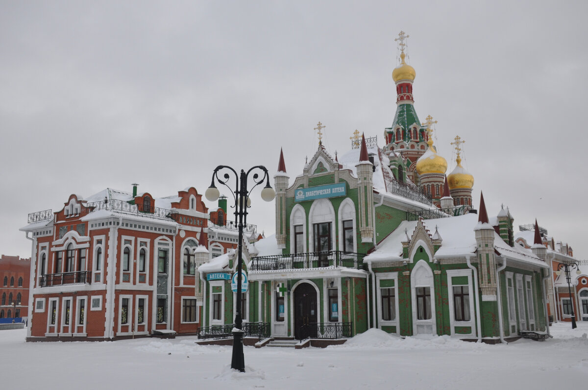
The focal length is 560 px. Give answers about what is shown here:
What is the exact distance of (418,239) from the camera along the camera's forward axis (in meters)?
27.2

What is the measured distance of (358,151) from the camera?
34.4 m

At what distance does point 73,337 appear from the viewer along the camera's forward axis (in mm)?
35125

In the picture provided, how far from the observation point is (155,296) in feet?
121

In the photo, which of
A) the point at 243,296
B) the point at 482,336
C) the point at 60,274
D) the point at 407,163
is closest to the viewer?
the point at 482,336

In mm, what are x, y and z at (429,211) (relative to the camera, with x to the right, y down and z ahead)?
(8015, 953, 33281)

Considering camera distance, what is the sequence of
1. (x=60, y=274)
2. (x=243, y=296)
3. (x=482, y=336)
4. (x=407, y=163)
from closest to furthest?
(x=482, y=336) → (x=243, y=296) → (x=60, y=274) → (x=407, y=163)

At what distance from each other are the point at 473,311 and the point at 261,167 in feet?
45.8

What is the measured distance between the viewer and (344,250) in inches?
1166

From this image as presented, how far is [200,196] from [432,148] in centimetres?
1784

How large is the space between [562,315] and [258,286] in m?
41.7

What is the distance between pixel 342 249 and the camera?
29625mm

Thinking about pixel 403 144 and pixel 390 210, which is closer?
pixel 390 210

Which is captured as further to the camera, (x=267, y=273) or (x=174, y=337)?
(x=174, y=337)

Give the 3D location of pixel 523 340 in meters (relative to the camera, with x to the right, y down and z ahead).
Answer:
(10.99, 6.98, 27.08)

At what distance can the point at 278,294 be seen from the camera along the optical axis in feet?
96.4

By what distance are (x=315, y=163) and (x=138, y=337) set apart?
16.0 metres

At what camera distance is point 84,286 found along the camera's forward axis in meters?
35.0

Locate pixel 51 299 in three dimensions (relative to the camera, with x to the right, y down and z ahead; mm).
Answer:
(-15925, 6878, 37031)

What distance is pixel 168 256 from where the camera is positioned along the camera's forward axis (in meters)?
38.2

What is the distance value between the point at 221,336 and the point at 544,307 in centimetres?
1784

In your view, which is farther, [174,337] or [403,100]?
[403,100]

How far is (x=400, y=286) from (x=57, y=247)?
23.2m
